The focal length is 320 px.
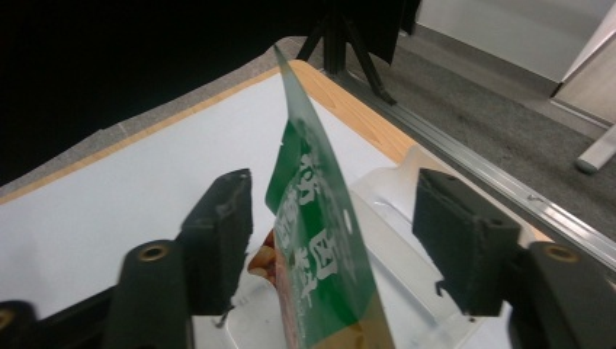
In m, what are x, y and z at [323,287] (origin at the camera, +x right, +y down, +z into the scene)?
(0.007, 0.049, 0.136)

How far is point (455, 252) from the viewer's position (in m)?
0.078

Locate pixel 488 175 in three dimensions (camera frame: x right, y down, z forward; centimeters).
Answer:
(66.5, 0.4, 115.2)

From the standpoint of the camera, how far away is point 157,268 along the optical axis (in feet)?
0.195

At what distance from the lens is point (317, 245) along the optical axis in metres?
0.125

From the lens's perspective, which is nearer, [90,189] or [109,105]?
[90,189]

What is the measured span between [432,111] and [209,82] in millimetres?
967

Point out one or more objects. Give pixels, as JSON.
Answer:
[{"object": "tray", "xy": [406, 211]}, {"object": "pouch", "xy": [320, 240]}]

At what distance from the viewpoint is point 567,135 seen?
4.081 ft

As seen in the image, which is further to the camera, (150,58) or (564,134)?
(564,134)

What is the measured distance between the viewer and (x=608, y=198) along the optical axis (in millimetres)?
1069

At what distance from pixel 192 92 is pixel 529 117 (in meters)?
1.473

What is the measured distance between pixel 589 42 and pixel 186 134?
150.7cm

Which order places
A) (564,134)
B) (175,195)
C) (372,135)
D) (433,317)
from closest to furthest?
(433,317)
(175,195)
(372,135)
(564,134)

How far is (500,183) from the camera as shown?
44.47 inches

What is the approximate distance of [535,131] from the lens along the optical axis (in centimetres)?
126.7

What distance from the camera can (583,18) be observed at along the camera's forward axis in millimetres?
1142

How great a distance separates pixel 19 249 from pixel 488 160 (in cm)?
132.7
